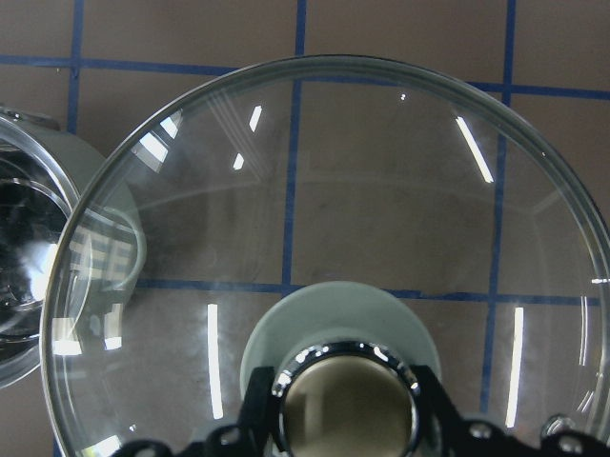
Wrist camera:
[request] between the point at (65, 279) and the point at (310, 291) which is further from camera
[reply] the point at (65, 279)
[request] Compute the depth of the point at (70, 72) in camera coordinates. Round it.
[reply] ~47cm
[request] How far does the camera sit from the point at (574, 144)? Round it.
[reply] ~50cm
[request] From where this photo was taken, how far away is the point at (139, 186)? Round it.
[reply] ~22cm
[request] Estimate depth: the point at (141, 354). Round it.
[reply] ~23cm
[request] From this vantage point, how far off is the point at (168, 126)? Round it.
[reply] ~20cm
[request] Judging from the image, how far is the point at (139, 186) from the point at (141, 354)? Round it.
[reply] ~9cm
